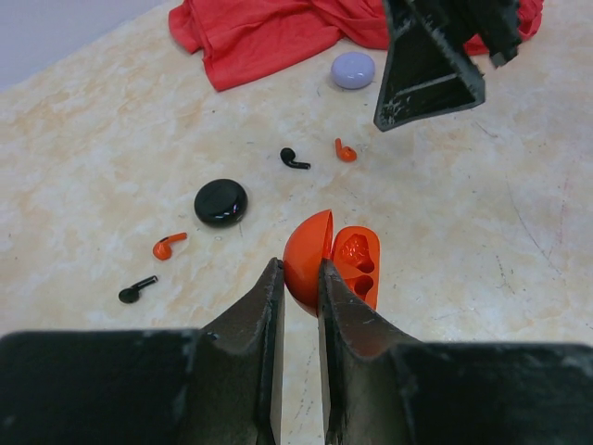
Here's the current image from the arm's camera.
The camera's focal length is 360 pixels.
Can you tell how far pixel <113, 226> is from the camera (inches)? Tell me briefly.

From where the picture was taken, pixel <113, 226> is about 13.7in away.

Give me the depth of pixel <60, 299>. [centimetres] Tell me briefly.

From where the picture was taken, pixel <60, 299> is about 31.3cm away.

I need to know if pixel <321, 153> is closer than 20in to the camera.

Yes.

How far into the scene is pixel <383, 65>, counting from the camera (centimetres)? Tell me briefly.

In camera coordinates, pixel <383, 65> has a depth of 42.4cm.

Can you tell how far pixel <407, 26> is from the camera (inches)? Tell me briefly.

Relative to the camera, pixel <407, 26> sits at a depth of 7.7in.

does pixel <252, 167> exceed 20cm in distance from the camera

Yes.

